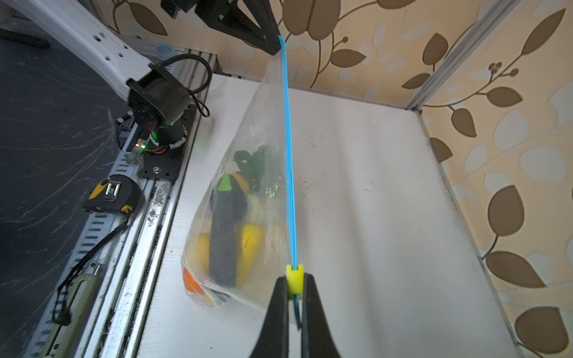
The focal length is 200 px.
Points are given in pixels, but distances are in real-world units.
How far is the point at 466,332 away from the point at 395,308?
0.158m

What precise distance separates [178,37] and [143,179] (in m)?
0.427

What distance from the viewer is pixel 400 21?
556 mm

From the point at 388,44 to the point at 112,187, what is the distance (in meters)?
0.757

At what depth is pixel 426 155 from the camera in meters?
0.634

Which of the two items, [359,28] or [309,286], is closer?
[309,286]

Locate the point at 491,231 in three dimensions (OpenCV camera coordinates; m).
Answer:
(0.498, 0.137, 0.506)

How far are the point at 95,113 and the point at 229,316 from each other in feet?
1.609

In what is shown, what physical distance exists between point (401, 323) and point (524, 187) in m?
0.402

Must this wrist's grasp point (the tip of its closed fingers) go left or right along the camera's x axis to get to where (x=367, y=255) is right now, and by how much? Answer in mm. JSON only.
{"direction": "right", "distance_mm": 159}

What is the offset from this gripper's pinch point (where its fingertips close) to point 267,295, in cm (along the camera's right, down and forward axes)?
(-3.5, 10.6, 18.1)

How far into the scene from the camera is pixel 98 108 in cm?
44.7

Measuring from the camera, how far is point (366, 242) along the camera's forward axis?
1.473ft

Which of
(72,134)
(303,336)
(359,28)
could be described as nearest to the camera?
(303,336)

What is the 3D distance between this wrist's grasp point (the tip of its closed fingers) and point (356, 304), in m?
0.363

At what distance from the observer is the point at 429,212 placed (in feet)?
1.736

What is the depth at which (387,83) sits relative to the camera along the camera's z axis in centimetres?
71.8

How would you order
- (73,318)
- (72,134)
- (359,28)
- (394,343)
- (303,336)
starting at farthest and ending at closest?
(359,28) > (72,134) > (394,343) > (73,318) > (303,336)

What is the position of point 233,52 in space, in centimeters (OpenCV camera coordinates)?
(-18.9, -35.0, 62.1)

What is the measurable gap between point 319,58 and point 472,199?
58.7cm

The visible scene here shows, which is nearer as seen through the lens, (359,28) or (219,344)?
(219,344)

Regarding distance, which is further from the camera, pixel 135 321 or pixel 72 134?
pixel 72 134

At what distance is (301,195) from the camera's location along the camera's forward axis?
46.9cm

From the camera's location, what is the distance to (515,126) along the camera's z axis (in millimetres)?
479

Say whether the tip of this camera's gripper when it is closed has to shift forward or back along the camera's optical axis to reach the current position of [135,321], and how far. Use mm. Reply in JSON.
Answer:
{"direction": "forward", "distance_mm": 209}

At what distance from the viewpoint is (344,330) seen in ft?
1.177

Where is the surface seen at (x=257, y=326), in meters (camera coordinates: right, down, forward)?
(-0.061, 0.239, 0.334)
